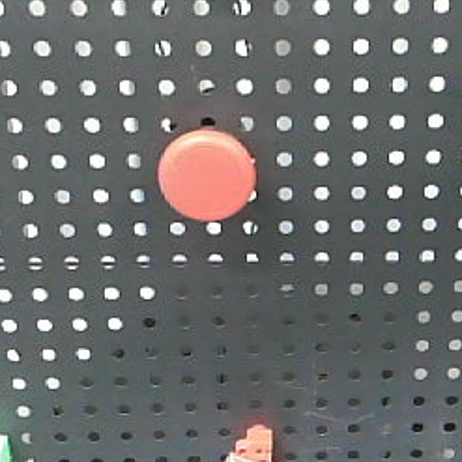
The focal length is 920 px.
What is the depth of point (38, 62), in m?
0.367
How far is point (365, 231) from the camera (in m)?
0.405
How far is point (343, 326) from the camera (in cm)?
42.8
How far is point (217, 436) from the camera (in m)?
0.451
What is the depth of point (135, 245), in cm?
40.4
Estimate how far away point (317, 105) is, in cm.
37.9
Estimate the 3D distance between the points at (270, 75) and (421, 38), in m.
0.063
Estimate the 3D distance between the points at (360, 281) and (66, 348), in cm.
13.9
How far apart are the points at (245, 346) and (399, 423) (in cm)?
8.6
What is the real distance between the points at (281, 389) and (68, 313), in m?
0.106
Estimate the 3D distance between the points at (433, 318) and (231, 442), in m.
0.117
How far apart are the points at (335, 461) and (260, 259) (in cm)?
11.7
